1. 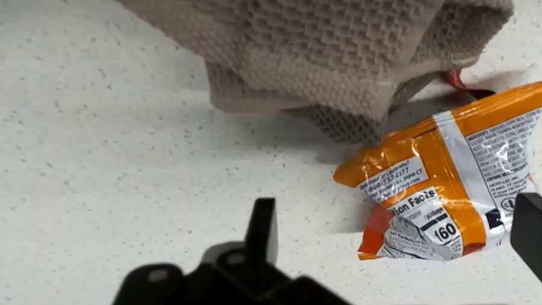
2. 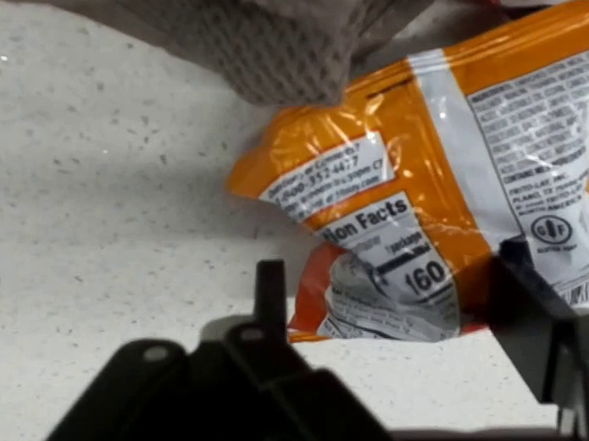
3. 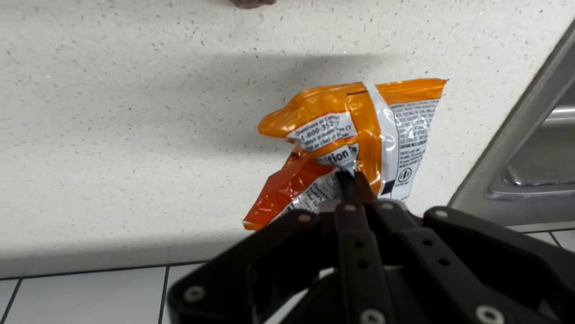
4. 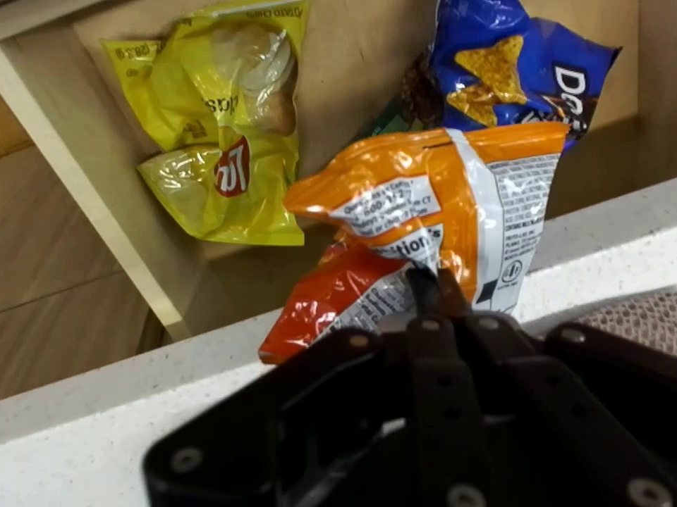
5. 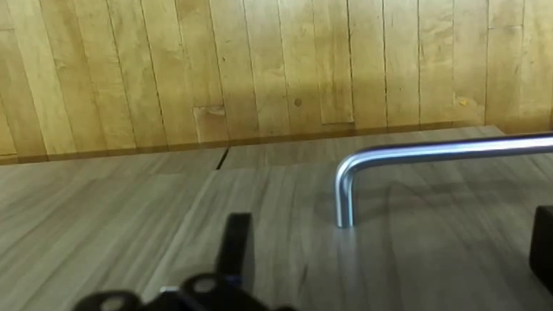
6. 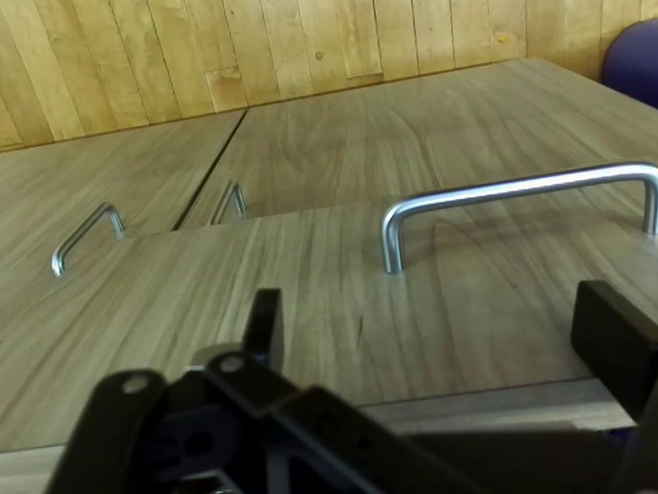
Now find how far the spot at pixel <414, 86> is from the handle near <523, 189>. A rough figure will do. Approx. 592 millimetres
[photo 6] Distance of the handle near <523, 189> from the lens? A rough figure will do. Approx. 238 millimetres
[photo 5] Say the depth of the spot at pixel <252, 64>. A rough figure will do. Approx. 943 millimetres
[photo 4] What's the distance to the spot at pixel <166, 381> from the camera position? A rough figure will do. Approx. 276 millimetres
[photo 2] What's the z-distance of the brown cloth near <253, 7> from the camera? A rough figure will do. Approx. 132 millimetres
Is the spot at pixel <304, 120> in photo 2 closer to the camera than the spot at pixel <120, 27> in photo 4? Yes
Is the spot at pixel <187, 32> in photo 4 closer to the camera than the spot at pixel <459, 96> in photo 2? No
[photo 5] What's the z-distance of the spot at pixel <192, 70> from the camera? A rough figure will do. Approx. 956 millimetres
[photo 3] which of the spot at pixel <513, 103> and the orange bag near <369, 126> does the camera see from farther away The spot at pixel <513, 103>
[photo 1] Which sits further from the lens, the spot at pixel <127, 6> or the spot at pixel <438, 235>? The spot at pixel <438, 235>
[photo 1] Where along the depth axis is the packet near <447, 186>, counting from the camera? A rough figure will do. Approx. 223 millimetres
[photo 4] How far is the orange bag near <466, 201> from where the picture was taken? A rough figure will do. Approx. 164 millimetres
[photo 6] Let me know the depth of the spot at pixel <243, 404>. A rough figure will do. Approx. 103 millimetres
